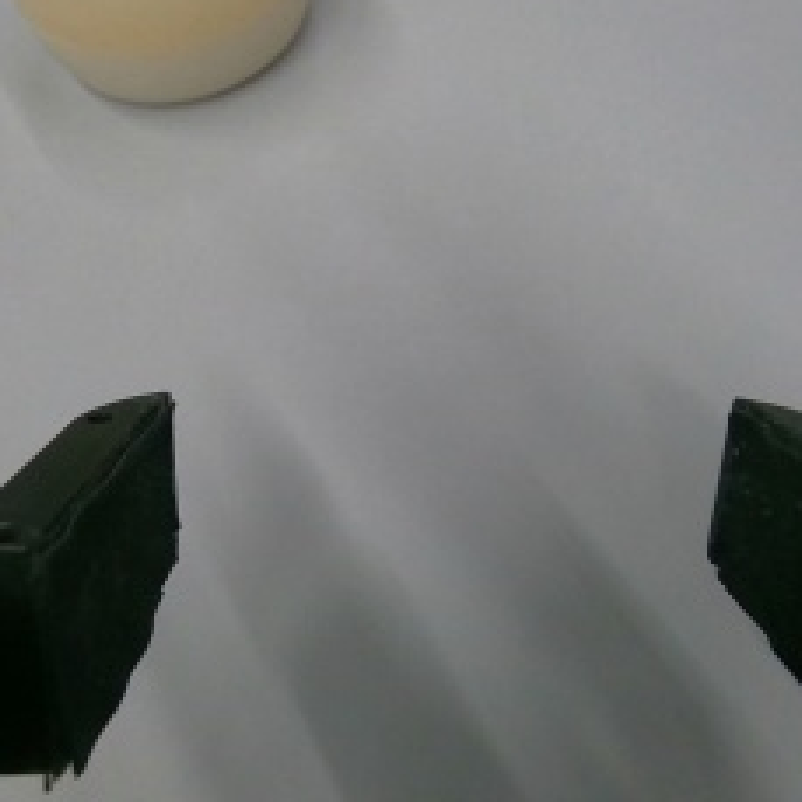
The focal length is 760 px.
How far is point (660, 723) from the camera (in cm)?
11.2
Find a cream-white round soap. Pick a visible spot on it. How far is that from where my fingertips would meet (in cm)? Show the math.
Where the fingertips would meet: at (430, 425), depth: about 11.2 cm
Cream-white round soap: at (162, 29), depth: about 15.0 cm
Forward = object depth - fingertip depth = 15.0 - 11.2 = 3.8 cm
Right of the fingertips: about -5.0 cm
Down from the fingertips: about -7.6 cm
Total distance = sqrt(forward^2 + right^2 + down^2) = sqrt(3.8^2 + (-5.0)^2 + (-7.6)^2) = 9.9 cm
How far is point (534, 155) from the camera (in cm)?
15.8
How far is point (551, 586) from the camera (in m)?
0.122
